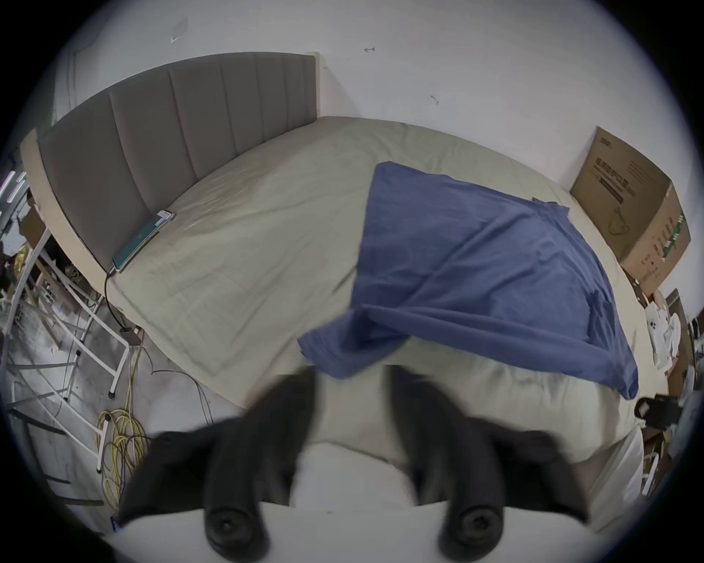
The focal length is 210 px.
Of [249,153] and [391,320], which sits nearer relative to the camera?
[391,320]

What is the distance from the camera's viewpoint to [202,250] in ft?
0.830

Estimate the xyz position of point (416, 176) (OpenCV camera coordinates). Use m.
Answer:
(0.138, -0.226, 0.396)

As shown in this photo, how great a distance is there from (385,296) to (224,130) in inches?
24.64

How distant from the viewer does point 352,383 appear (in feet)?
0.539

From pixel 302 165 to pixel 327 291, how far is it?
0.354m

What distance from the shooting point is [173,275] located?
225 millimetres

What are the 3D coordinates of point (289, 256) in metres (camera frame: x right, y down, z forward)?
(-0.078, -0.033, 0.248)

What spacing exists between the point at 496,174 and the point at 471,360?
0.636 m

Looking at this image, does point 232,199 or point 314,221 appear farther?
point 232,199

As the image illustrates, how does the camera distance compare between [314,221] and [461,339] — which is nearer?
[461,339]

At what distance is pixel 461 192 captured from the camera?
1.234 feet

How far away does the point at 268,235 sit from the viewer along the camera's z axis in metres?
0.271

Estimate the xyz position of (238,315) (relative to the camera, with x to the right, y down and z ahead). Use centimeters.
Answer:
(-11.9, 3.5, 19.7)

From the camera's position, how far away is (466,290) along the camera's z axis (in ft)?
0.704

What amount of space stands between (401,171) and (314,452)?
0.492m

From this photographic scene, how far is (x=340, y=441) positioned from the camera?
13.6 cm

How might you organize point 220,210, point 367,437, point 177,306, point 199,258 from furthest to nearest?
point 220,210
point 199,258
point 177,306
point 367,437

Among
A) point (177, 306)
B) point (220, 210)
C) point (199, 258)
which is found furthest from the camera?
point (220, 210)

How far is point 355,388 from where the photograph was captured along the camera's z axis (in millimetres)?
163

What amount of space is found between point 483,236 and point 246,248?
1.142 feet

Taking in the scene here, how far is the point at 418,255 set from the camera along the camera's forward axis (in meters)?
0.251

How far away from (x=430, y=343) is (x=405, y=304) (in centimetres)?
4.7
